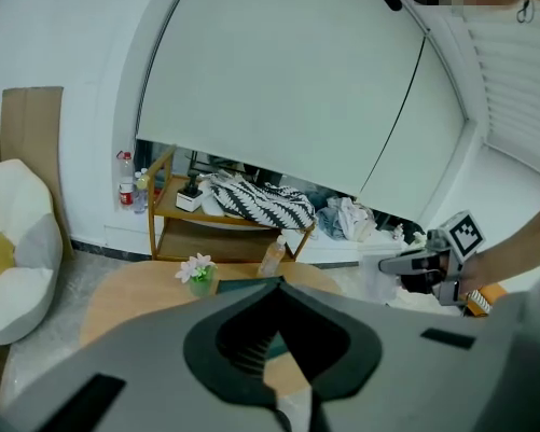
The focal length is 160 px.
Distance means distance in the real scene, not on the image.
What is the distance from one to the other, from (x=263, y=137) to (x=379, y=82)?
99.6 cm

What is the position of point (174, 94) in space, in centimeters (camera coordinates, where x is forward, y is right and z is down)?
(65.9, -51.2, -62.7)

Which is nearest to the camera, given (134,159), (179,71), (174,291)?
(174,291)

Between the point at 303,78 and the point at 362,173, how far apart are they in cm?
92.2

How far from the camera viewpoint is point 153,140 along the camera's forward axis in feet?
2.49

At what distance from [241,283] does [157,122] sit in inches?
36.08

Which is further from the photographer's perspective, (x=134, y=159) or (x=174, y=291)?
(x=134, y=159)

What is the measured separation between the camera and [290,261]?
33.01 inches

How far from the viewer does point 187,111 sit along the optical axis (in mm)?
728

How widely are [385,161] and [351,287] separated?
1.29 meters

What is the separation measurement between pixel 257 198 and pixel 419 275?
556mm

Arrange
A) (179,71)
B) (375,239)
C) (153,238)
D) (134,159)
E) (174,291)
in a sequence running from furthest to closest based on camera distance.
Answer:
(375,239)
(134,159)
(179,71)
(153,238)
(174,291)

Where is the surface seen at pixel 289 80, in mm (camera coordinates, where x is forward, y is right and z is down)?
(750, 103, -773)

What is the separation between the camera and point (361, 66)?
2.459 ft

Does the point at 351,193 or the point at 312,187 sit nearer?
the point at 351,193

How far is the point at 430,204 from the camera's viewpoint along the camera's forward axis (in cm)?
191.1

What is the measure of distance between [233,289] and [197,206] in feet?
1.04

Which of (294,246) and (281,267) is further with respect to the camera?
(294,246)

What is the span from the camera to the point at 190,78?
0.64 meters

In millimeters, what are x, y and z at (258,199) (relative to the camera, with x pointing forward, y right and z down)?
(631, -47, -63)

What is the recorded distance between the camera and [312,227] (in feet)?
2.42

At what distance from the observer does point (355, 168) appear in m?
1.22

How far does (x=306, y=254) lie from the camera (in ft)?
4.46
